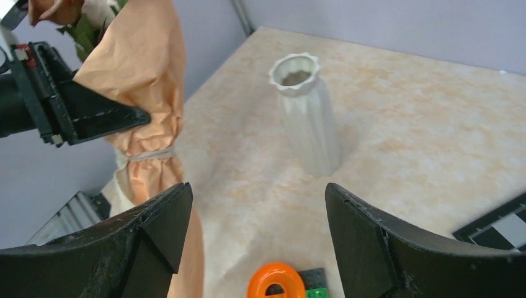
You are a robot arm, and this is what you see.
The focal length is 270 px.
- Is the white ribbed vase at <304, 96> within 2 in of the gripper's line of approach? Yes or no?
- No.
